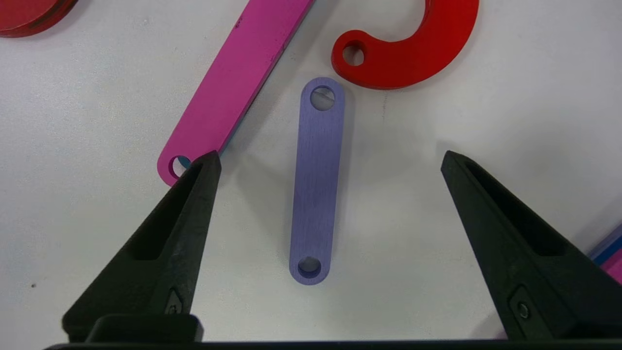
Physically, the purple strip at x=320, y=127 is about 8.9 centimetres in length.
